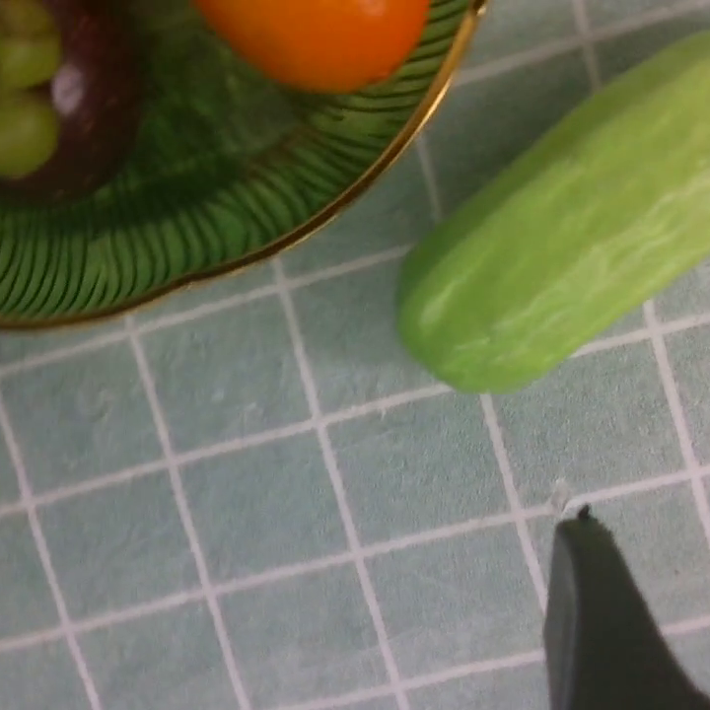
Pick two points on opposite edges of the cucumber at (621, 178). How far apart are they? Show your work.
Real size ≈ 4.5 cm
Edge pixels: (572, 112), (688, 268)
Size in the image = sqrt((688 - 572)^2 + (268 - 112)^2) = 194 px
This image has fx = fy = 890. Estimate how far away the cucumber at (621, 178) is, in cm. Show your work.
Distance from the camera = focal length * real size / size in the image = 890 * 4.5 / 194 = 20.6 cm
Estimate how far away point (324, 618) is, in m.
0.266
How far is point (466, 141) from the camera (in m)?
0.245
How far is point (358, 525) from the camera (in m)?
0.261
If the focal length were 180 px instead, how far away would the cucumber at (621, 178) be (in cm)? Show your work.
Distance from the camera = focal length * real size / size in the image = 180 * 4.5 / 194 = 4.2 cm
